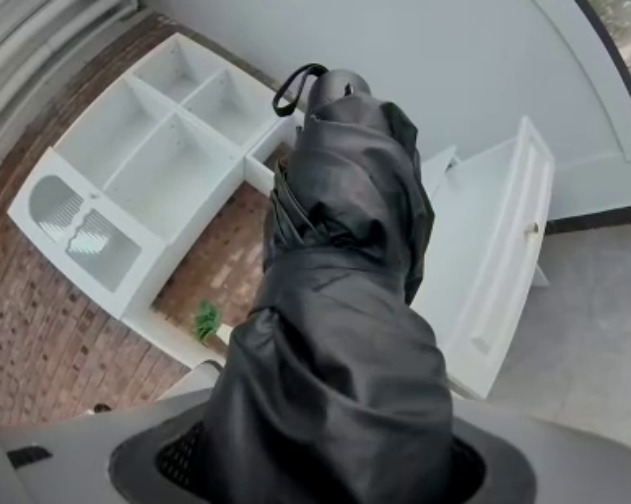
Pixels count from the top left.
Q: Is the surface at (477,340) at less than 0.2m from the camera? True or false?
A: False.
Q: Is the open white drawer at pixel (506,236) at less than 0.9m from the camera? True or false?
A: True.
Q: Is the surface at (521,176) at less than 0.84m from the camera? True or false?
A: True.
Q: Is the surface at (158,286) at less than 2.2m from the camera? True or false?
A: True.
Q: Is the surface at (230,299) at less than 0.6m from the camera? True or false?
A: False.
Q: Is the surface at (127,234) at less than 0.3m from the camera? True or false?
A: False.
